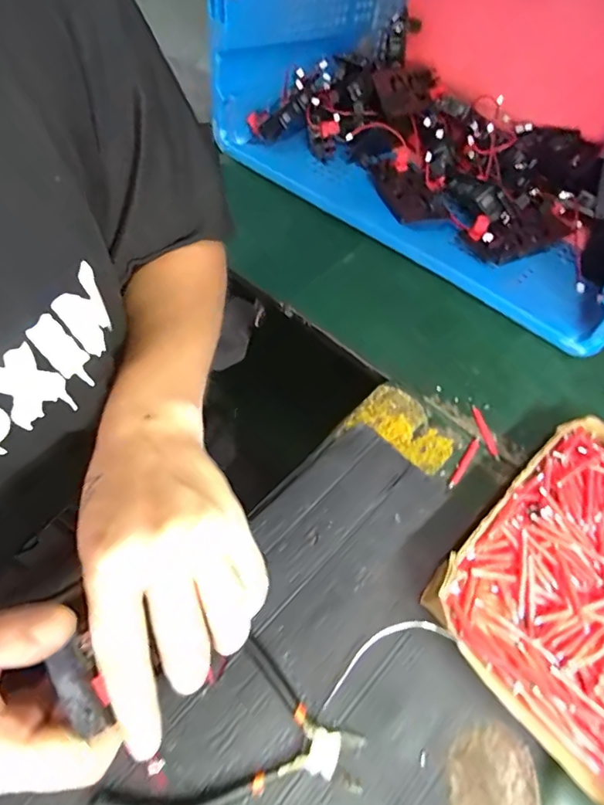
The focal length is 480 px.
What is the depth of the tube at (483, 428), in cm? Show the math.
Edge pixels: (471, 407), (498, 456)
Real size ≈ 5.3 cm
Size in the image = √((498 − 471)² + (456 − 407)²) = 56 px
Distance from the camera = focal length × real size / size in the image = 480 × 5.3 / 56 = 45.4 cm
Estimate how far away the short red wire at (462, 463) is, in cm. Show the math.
Edge pixels: (478, 438), (450, 489)
Real size ≈ 5.2 cm
Size in the image = √((478 − 450)² + (489 − 438)²) = 58 px
Distance from the camera = focal length × real size / size in the image = 480 × 5.2 / 58 = 43.0 cm
